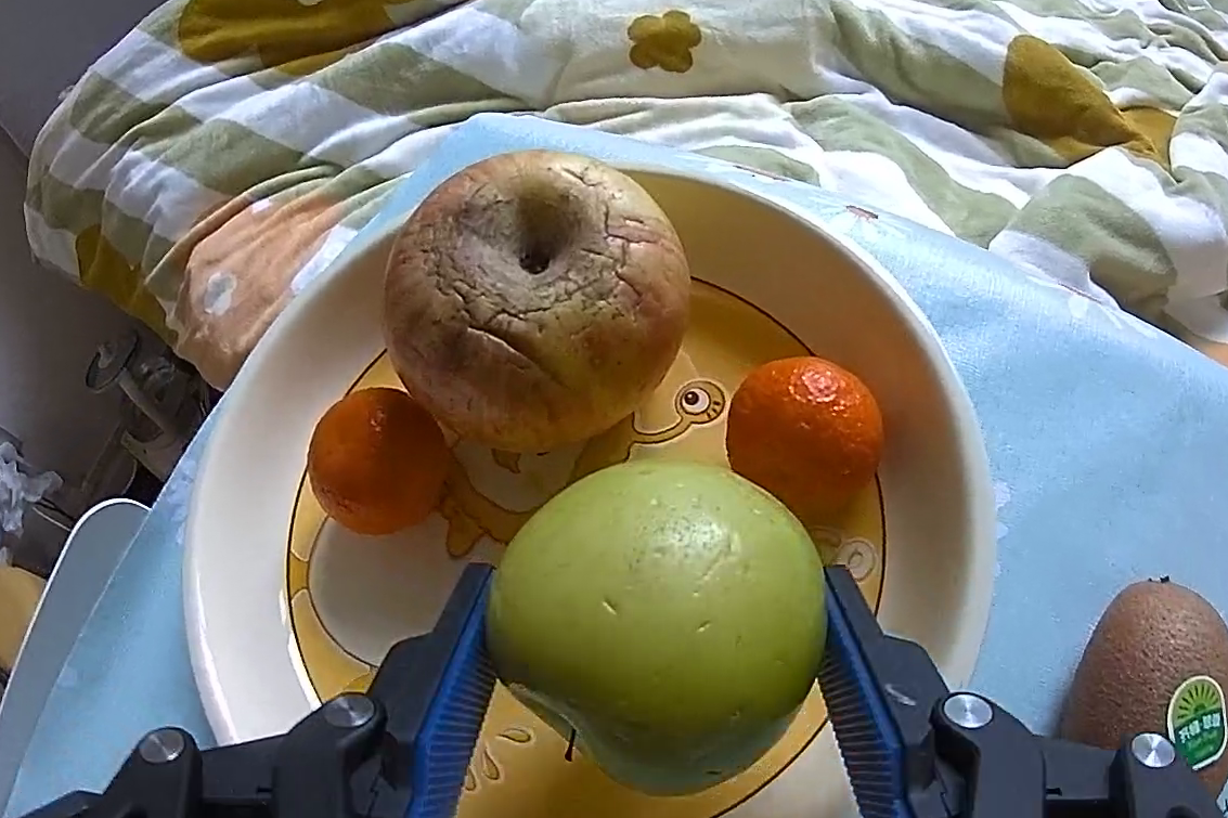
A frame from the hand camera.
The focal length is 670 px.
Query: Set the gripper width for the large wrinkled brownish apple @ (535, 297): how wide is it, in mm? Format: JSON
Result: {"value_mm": 67}
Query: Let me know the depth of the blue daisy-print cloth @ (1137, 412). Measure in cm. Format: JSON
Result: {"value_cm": 16.4}
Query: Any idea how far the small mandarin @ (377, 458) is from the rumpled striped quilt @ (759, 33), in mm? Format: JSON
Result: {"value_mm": 513}
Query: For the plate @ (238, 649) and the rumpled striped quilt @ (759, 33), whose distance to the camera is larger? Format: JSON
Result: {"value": "rumpled striped quilt"}
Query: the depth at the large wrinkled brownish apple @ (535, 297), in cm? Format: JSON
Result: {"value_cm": 12.9}
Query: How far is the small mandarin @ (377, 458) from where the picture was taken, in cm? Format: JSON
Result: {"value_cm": 14.6}
